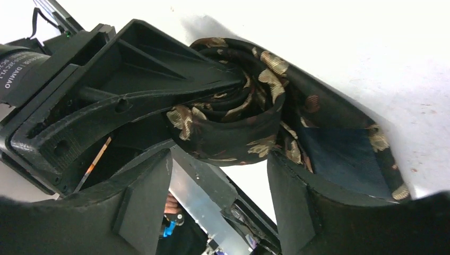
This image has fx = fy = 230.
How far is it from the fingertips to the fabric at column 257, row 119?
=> 3.7 cm
